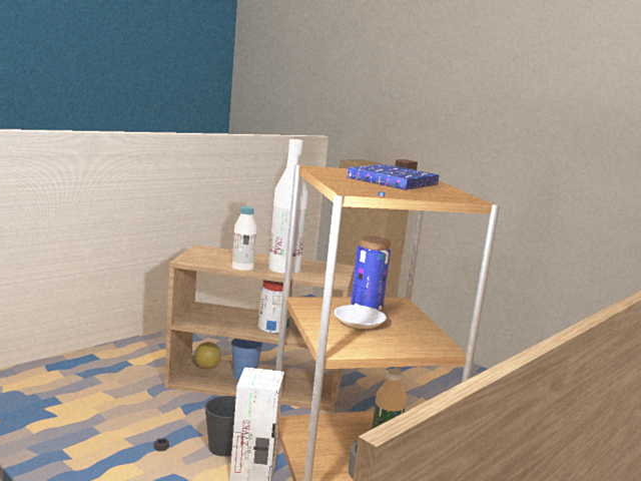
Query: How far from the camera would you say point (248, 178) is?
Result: 6.4 ft
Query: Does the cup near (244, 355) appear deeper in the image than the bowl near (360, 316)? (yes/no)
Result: yes
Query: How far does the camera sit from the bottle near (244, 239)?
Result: 4.8 ft
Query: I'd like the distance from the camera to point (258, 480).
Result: 3.9 ft
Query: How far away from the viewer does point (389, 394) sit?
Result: 4.2 ft
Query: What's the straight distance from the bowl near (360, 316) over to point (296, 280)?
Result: 0.7 ft
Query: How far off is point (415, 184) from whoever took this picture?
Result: 3.8 ft
